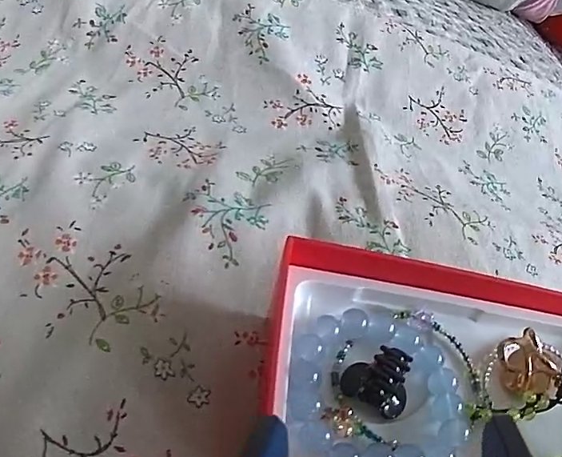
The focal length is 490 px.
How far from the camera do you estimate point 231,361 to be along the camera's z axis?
8.07 inches

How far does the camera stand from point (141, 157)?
0.281 meters

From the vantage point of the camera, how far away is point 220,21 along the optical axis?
1.209 ft

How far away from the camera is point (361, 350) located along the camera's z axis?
0.174 m

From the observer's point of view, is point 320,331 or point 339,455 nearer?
point 339,455

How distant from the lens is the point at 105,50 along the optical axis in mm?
353

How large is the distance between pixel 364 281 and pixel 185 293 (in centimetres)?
8.0

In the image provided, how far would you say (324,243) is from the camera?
187 mm

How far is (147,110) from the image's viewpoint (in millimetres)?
326

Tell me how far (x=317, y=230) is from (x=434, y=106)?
0.196m

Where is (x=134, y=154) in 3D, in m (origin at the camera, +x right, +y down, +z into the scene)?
(-0.088, -0.045, 0.283)

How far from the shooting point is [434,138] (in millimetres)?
379

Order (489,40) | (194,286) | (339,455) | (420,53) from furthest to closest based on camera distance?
(489,40), (420,53), (194,286), (339,455)

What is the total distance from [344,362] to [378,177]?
0.161m

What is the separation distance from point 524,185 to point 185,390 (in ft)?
1.051

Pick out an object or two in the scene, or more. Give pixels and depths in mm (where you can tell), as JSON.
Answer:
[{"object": "floral bedsheet", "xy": [84, 186], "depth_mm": 249}, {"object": "pale blue bead bracelet", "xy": [324, 362]}, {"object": "red jewelry box", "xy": [316, 258], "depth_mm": 191}]

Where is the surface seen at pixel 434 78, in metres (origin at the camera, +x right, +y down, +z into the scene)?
(0.125, -0.132, 0.394)
